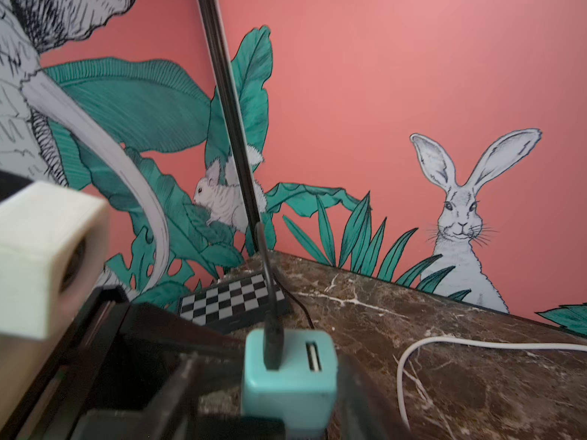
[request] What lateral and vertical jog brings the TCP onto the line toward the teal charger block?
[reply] 0.8 centimeters to the right, 0.3 centimeters down
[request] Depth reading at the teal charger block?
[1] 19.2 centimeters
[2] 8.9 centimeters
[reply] [2] 8.9 centimeters
